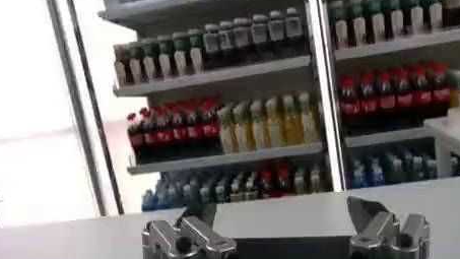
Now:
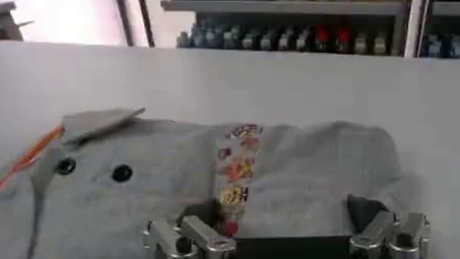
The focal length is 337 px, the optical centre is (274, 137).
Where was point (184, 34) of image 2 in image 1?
[149, 191]
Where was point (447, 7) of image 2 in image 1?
[355, 141]
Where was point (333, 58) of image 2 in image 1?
[248, 204]
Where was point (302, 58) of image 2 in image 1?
[226, 208]
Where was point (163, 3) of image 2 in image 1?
[130, 169]
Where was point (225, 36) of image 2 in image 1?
[185, 188]
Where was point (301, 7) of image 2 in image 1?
[245, 156]
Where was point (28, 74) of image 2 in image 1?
[15, 254]
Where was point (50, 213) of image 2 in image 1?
out of view
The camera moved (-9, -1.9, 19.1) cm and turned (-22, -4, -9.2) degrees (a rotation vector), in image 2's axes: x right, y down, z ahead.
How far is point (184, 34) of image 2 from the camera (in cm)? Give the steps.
In image 1: (149, 191)
Lens distortion: small
With the camera's turn undone = (149, 191) rotated by (22, 4, 9.2) degrees = (176, 41)
Shift in x = 176 - 184 = -8 px, too small to triangulate
Depth by eye ≈ 142.4 cm
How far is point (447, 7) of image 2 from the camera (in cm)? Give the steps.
In image 1: (355, 141)
Lens distortion: small
With the camera's turn undone = (355, 141) rotated by (22, 4, 9.2) degrees = (396, 21)
Shift in x = 396 - 447 = -51 px
Pixels from centre = 396 - 274 = 122 px
Depth = (focal length * move right - pixels from centre * move ahead) / shift = (337 * (-9) - 122 * 19.1) / (-51) = (-3033 - 2330.2) / (-51) = -5363.2 / (-51) = 105.2 cm
